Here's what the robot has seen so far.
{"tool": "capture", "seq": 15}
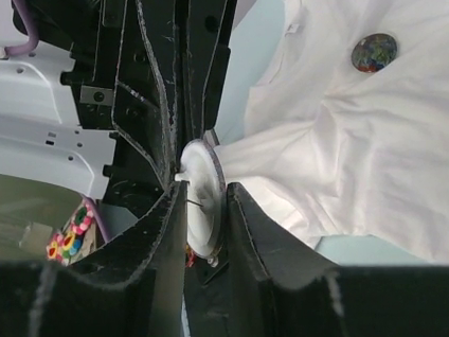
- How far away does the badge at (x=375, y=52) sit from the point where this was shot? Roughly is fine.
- 40 centimeters
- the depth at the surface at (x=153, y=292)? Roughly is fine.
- 6 centimeters
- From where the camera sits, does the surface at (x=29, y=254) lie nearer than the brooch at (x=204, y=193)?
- no
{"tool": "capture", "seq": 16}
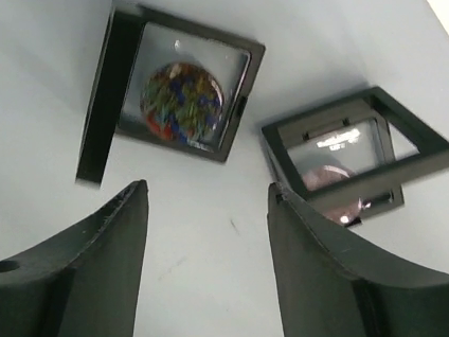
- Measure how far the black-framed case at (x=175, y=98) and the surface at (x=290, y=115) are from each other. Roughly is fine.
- 7 centimeters
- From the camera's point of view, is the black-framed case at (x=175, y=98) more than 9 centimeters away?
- yes
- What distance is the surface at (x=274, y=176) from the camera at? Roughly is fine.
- 24 centimeters
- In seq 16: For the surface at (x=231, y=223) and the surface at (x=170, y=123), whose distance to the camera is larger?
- the surface at (x=231, y=223)
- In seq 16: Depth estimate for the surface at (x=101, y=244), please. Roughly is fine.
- 9 centimeters
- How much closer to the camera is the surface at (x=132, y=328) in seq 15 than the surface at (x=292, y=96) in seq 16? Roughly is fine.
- 17 centimeters
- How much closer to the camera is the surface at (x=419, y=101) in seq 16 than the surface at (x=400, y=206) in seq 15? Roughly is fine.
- 9 centimeters
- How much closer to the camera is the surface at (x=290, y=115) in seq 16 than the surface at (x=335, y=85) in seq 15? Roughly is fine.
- 20 centimeters
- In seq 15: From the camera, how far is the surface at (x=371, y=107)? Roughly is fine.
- 38 centimeters
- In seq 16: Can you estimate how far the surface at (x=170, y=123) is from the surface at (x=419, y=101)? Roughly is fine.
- 14 centimeters
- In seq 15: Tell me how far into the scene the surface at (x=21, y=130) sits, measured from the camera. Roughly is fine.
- 42 centimeters
